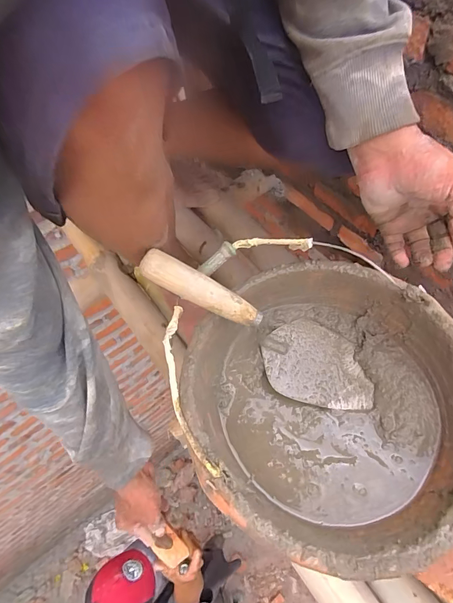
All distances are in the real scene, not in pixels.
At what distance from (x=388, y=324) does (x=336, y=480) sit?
0.174 meters

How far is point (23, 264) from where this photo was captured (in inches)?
10.32

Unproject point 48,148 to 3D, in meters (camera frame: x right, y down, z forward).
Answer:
(-0.085, -0.073, 0.186)

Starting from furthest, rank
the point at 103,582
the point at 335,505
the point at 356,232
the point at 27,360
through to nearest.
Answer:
the point at 103,582 → the point at 356,232 → the point at 27,360 → the point at 335,505

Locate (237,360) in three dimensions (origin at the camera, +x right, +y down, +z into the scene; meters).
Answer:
(0.014, 0.067, 0.386)

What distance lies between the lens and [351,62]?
311 millimetres

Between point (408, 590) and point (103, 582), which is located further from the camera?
point (103, 582)

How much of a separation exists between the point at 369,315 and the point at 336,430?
0.131 metres

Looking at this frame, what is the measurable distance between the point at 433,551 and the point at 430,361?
173mm

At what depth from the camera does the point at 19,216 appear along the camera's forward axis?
0.812 feet

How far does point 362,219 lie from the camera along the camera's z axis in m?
0.628

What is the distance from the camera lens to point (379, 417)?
0.337 metres

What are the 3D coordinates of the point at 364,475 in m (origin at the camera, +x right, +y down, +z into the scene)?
(0.133, 0.167, 0.310)

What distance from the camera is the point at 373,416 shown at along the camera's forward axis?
1.116ft

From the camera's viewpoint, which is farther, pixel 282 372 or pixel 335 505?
pixel 282 372

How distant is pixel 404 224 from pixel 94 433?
42.2cm

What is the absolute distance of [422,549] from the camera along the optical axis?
0.223m

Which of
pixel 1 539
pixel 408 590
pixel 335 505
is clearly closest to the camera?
pixel 335 505

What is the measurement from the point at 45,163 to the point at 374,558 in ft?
1.059

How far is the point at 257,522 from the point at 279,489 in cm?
6.8

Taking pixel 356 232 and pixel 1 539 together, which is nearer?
pixel 356 232

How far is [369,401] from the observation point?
356mm

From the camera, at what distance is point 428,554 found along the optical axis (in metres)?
0.220
